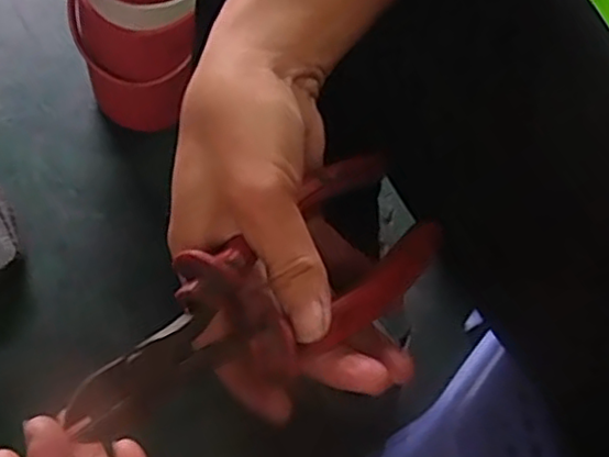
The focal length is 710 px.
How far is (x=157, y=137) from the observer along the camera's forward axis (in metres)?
0.711

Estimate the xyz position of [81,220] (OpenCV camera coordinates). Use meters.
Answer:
(-0.218, -0.008, 0.670)

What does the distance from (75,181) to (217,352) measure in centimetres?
49.8

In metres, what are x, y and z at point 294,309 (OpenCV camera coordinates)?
(-0.004, 0.028, 0.249)

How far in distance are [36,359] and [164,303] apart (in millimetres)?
125

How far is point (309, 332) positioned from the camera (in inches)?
9.71

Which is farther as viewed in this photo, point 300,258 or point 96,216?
point 96,216

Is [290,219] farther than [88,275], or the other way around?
[88,275]

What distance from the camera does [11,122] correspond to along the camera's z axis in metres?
0.714

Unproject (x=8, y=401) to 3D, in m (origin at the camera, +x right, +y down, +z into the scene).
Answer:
(-0.254, 0.149, 0.577)

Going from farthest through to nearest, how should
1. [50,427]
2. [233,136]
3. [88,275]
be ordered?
[88,275] → [233,136] → [50,427]

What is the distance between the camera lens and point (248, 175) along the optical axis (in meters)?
0.242

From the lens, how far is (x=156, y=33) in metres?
0.610

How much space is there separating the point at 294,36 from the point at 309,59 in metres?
0.011

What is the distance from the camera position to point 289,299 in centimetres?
25.0

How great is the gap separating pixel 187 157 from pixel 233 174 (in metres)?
0.022

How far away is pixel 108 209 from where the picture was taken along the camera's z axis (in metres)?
0.679

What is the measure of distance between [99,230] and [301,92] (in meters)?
0.442

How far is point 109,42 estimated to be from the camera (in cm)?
62.1

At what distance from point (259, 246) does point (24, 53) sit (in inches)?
24.90

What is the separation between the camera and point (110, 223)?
26.41 inches

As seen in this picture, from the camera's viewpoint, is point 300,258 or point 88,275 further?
point 88,275

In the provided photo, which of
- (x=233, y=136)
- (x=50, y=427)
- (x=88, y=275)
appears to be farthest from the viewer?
(x=88, y=275)
